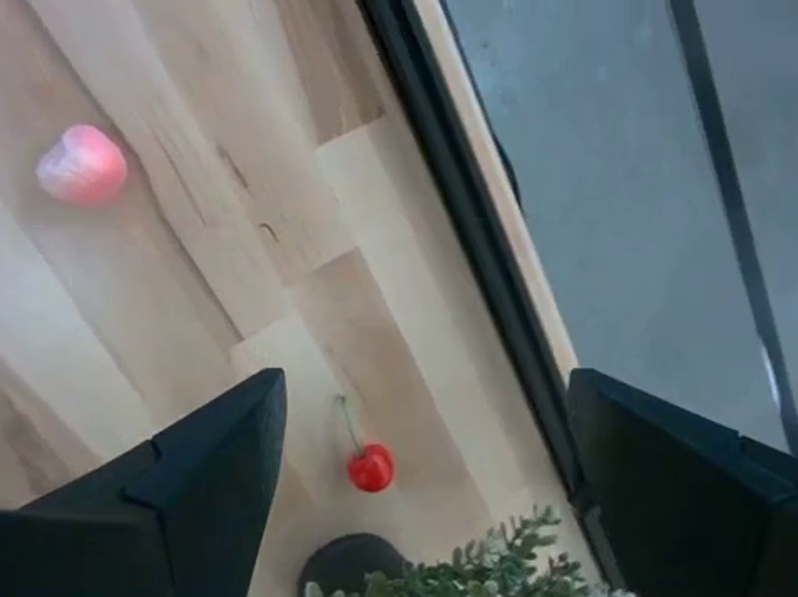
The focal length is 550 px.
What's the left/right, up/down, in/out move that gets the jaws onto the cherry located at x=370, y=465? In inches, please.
Left 0.9 inches, down 5.2 inches, forward 5.9 inches
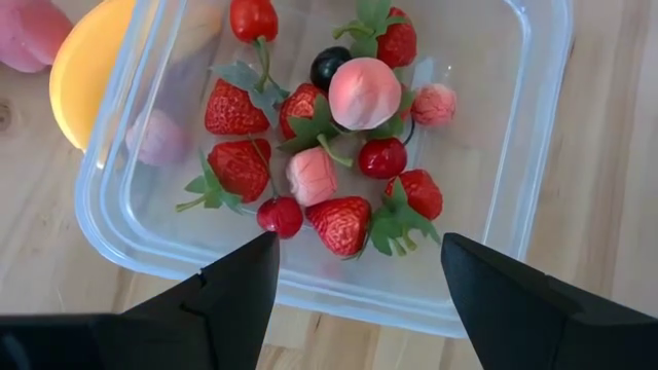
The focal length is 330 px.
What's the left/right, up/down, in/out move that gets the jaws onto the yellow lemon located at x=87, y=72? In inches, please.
Left 4.5 inches, up 2.1 inches, forward 2.1 inches
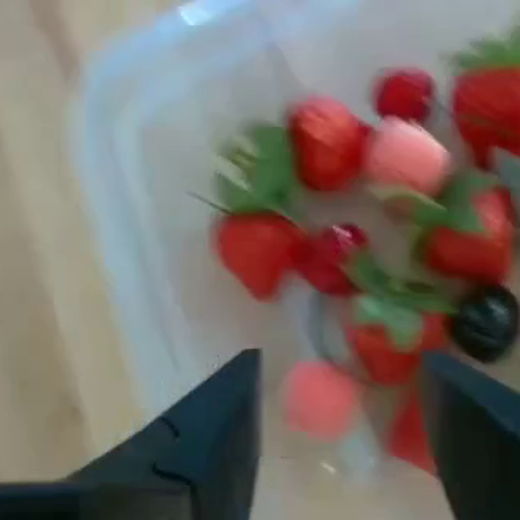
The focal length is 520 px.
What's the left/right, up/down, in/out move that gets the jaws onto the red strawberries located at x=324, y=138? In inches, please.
Left 0.2 inches, up 1.6 inches, forward 3.2 inches
